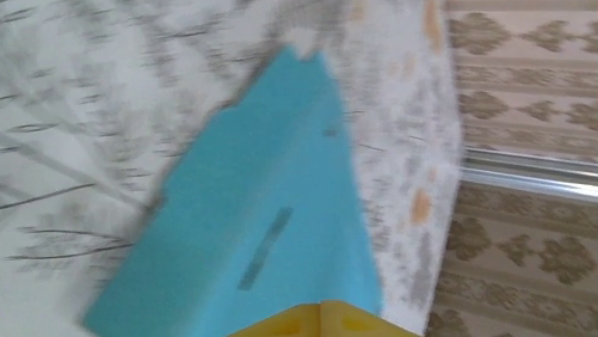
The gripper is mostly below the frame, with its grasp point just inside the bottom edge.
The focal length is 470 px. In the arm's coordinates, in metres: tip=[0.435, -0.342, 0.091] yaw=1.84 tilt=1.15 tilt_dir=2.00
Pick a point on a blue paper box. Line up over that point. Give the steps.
Blue paper box: at (250, 227)
Going straight down, the gripper lands at: (83, 258)
Error right in the picture ≈ 0.050 m
Error up in the picture ≈ -0.011 m, ignoring height (the point only appears above the landing spot because of the viewpoint)
Picture right, in the arm's axes = (cos(yaw), sin(yaw)) = (cos(1.84), sin(1.84)) = (-0.266, 0.964)
Picture up, in the arm's axes = (-sin(yaw), cos(yaw)) = (-0.964, -0.266)
Move = error right × picture right + error up × picture up = 0.050 × (-0.266, 0.964) + (-0.011) × (-0.964, -0.266) = (-0.003, 0.051) m
Goal = tip + move = (0.435, -0.342) + (-0.003, 0.051) = (0.432, -0.291) m
Distance to move = √((-0.003)² + 0.051²) = 0.051 m
Lined up already (within 0.02 m)? 0.051 ≥ 0.02, so no
